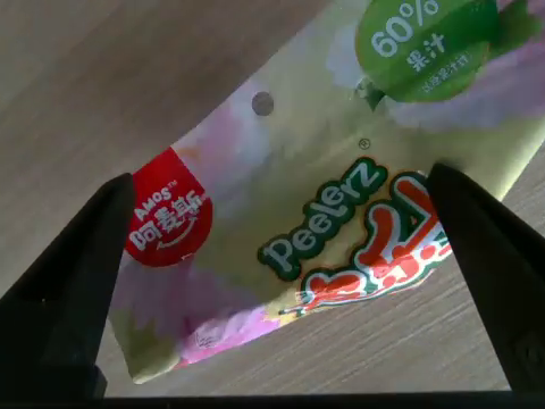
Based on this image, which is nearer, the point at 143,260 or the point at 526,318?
the point at 526,318

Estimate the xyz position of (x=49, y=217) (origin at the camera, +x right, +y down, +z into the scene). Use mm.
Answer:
(-172, 10, 274)

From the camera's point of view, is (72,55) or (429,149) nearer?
(429,149)

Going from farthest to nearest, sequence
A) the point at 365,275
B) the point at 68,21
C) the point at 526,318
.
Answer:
1. the point at 68,21
2. the point at 365,275
3. the point at 526,318

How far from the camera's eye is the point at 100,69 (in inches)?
10.22

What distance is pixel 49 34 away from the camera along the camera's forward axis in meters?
0.26

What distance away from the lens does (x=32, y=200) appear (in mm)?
273

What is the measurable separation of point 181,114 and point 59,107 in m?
0.09

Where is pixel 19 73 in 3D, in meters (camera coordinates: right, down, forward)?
(-0.188, -0.098, 0.262)

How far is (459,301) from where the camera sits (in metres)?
0.26

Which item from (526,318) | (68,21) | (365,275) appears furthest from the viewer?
(68,21)

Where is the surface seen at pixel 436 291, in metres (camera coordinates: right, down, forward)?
(0.112, 0.060, 0.263)

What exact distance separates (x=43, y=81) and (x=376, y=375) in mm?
325

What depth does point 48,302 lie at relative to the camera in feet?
0.23

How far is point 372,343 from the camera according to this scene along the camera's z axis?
0.888ft

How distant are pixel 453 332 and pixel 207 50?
0.26m

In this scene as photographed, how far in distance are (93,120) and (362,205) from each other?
223mm

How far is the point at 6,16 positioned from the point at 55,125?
0.282 ft

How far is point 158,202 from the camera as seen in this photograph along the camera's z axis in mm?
127

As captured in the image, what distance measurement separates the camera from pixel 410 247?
122mm

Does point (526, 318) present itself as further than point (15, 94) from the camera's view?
No

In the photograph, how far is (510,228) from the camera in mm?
89
